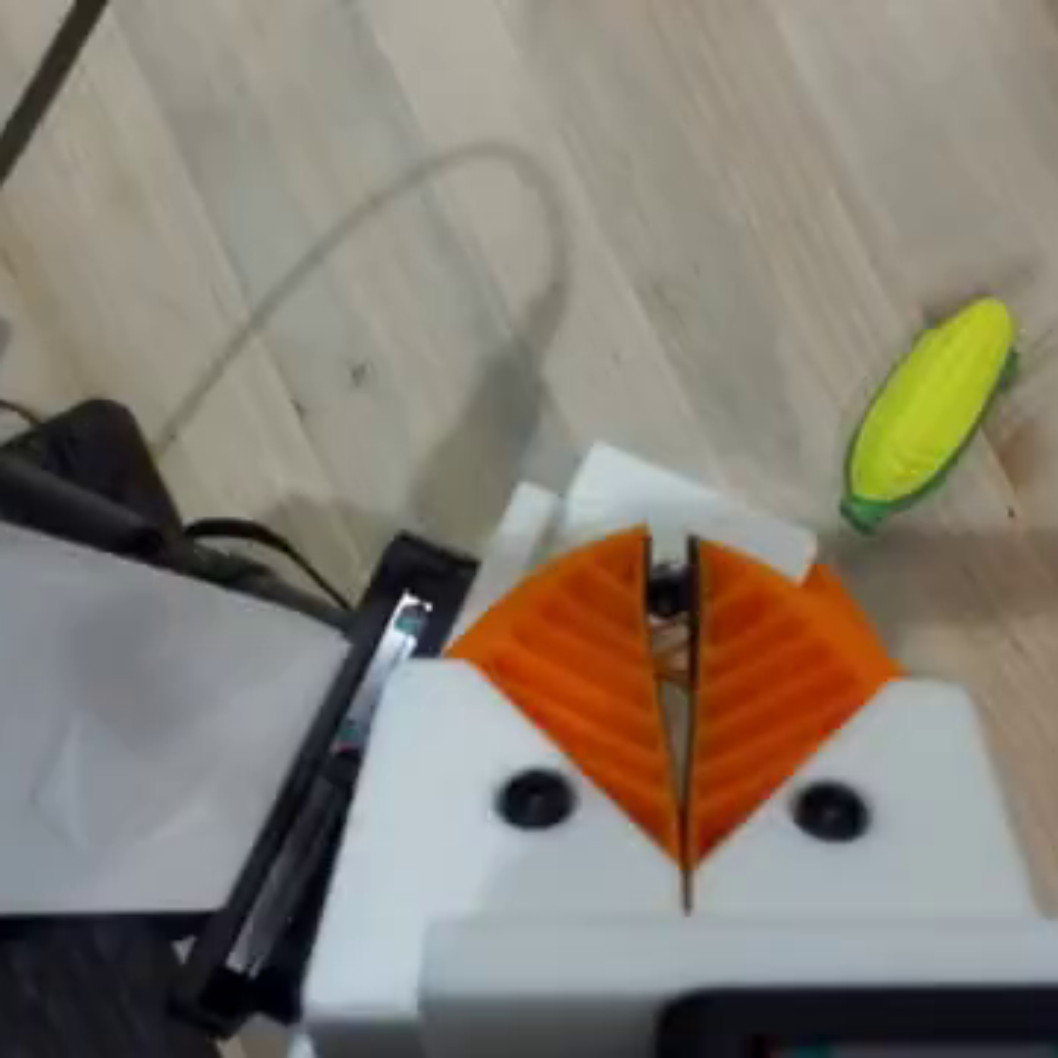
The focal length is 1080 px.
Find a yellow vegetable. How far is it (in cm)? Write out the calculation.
Location: (924, 407)
Opposite edges: (850, 522), (1004, 300)
Size in pixels = √((1004 - 850)² + (522 - 300)²) = 270 px
Real size ≈ 9.5 cm
Distance = focal length × real size / size in pixels = 1080 × 9.5 / 270 = 38.0 cm
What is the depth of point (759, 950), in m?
0.106
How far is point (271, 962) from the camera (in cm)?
20.2
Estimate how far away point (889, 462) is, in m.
0.367
